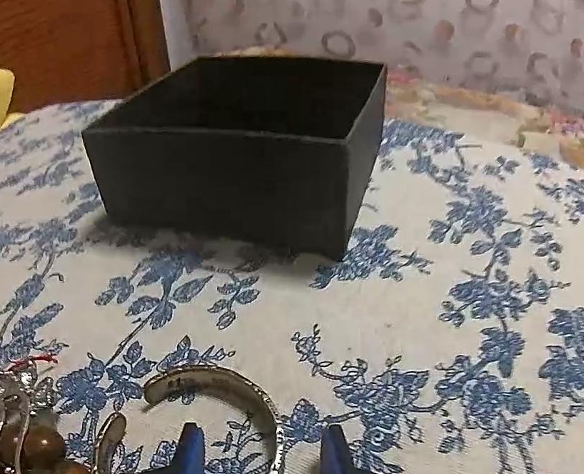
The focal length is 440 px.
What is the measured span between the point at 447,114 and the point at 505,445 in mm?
1086

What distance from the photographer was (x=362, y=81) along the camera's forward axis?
260 millimetres

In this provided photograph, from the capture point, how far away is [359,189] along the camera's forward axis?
209 mm

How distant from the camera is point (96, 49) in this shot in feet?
3.556

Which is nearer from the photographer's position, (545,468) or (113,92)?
(545,468)

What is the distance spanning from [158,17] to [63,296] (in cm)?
218.8

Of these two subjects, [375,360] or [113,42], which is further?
[113,42]

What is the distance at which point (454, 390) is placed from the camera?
14.0 cm

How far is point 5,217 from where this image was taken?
0.815 feet

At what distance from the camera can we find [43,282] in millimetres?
192

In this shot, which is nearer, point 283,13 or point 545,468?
point 545,468

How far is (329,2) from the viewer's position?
1.831m

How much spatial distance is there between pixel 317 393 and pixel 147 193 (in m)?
0.125

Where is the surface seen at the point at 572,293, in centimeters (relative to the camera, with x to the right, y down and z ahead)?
(13.2, 1.9, 17.6)

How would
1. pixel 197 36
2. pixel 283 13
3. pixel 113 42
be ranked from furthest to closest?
pixel 197 36 > pixel 283 13 > pixel 113 42

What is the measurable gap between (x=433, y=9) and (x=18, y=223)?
1.943m

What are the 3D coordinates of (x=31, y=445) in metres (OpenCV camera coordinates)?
(-0.078, 0.059, 0.104)

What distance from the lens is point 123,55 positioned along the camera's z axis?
3.930ft

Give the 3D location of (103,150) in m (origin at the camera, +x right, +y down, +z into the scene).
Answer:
(-0.088, -0.044, 0.195)

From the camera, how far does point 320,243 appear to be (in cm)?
19.3

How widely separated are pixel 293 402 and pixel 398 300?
63 mm

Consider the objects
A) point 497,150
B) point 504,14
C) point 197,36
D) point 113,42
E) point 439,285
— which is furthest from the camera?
point 197,36
